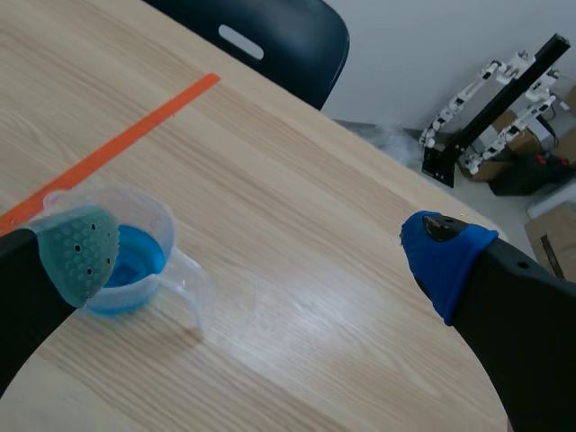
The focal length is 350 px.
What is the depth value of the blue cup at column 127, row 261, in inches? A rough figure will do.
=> Roughly 13 in from the viewpoint.
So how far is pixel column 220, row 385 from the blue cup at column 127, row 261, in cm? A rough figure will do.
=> 14 cm or so.
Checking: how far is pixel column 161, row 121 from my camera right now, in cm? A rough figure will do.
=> Pixel column 161, row 121 sits about 45 cm away.
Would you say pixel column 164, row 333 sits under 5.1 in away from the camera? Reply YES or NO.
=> NO.
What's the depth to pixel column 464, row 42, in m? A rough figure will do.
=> Depth: 1.42 m.
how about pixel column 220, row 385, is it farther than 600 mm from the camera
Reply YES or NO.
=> NO.
